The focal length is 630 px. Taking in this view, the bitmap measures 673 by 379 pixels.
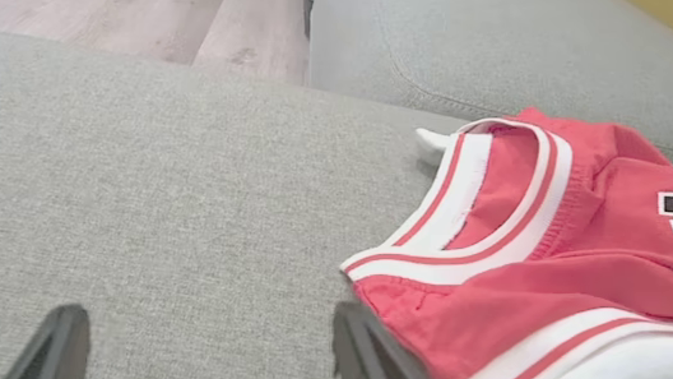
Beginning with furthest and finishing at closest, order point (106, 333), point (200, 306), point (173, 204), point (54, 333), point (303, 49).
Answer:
point (303, 49), point (173, 204), point (200, 306), point (106, 333), point (54, 333)

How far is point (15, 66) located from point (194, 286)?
239mm

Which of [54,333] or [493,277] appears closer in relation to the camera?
[54,333]

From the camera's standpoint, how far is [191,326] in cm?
21.9

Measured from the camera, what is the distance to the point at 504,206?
0.314 meters

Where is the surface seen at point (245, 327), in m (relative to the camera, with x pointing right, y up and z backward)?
(-0.033, -0.051, -0.225)

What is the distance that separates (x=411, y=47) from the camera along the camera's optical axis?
29.39 inches

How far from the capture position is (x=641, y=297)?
26.4 cm

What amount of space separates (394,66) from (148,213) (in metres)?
0.497

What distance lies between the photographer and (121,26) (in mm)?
1589

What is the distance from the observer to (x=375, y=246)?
28.9cm

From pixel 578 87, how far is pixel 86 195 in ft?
1.914

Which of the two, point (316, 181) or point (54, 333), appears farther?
point (316, 181)

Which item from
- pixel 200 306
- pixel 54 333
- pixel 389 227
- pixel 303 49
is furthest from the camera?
pixel 303 49

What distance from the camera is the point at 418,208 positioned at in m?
0.328

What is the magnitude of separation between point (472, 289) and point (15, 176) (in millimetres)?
201

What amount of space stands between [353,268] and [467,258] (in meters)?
0.051

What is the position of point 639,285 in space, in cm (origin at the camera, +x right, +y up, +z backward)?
(11.6, -3.8, -26.4)

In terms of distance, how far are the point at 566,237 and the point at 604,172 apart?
44 mm

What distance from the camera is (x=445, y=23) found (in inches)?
31.69

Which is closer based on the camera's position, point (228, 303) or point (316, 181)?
point (228, 303)

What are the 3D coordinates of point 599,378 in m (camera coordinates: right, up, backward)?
(0.088, -0.065, -0.224)

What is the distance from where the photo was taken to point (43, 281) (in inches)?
8.54
